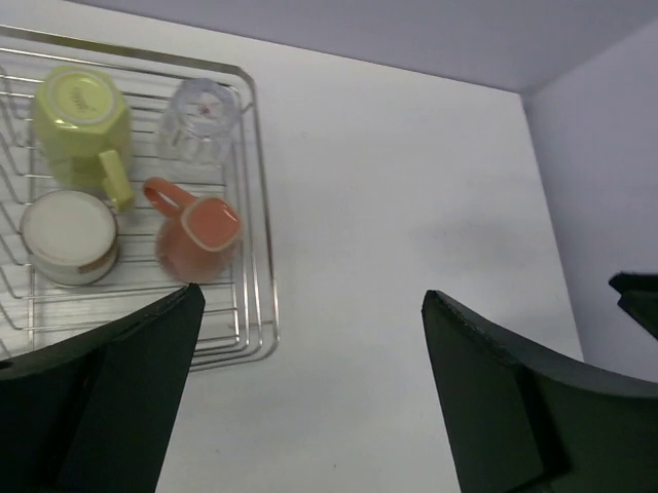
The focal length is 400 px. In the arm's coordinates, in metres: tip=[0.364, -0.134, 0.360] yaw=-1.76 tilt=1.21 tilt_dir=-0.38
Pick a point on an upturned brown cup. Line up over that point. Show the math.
Upturned brown cup: at (69, 236)
Going straight down, the gripper lands at: (178, 340)
Error right in the image ~ -0.108 m
Error up in the image ~ 0.072 m
Image right, in the arm's axes = (cos(yaw), sin(yaw)) = (cos(-1.76), sin(-1.76)) = (-0.188, -0.982)
Image up, in the arm's axes = (-sin(yaw), cos(yaw)) = (0.982, -0.188)
Move = error right * image right + error up * image up = -0.108 * (-0.188, -0.982) + 0.072 * (0.982, -0.188) = (0.091, 0.093) m
Goal = tip + move = (0.364, -0.134) + (0.091, 0.093) = (0.455, -0.041) m
Length of the move = sqrt(0.091**2 + 0.093**2) = 0.130 m
Lined up before moving (within 0.02 m)? 0.130 >= 0.02, so no
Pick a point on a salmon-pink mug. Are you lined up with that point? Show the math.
Salmon-pink mug: at (195, 238)
Going straight down, the gripper lands at: (178, 340)
Error right in the image ~ -0.012 m (measured in the arm's xy plane; from this camera angle, the point appears right of the landing spot)
Error up in the image ~ 0.081 m
Image right, in the arm's axes = (cos(yaw), sin(yaw)) = (cos(-1.76), sin(-1.76)) = (-0.188, -0.982)
Image up, in the arm's axes = (-sin(yaw), cos(yaw)) = (0.982, -0.188)
Move = error right * image right + error up * image up = -0.012 * (-0.188, -0.982) + 0.081 * (0.982, -0.188) = (0.082, -0.003) m
Goal = tip + move = (0.364, -0.134) + (0.082, -0.003) = (0.446, -0.137) m
Length of the move = sqrt(0.082**2 + (-0.003)**2) = 0.082 m
Lined up (within 0.02 m)? 0.082 >= 0.02, so no
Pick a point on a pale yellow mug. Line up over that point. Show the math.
Pale yellow mug: at (80, 113)
Going straight down, the gripper lands at: (178, 340)
Error right in the image ~ -0.115 m
Error up in the image ~ 0.167 m
Image right, in the arm's axes = (cos(yaw), sin(yaw)) = (cos(-1.76), sin(-1.76)) = (-0.188, -0.982)
Image up, in the arm's axes = (-sin(yaw), cos(yaw)) = (0.982, -0.188)
Move = error right * image right + error up * image up = -0.115 * (-0.188, -0.982) + 0.167 * (0.982, -0.188) = (0.186, 0.082) m
Goal = tip + move = (0.364, -0.134) + (0.186, 0.082) = (0.550, -0.052) m
Length of the move = sqrt(0.186**2 + 0.082**2) = 0.203 m
Lined up before moving (within 0.02 m)? 0.203 >= 0.02, so no
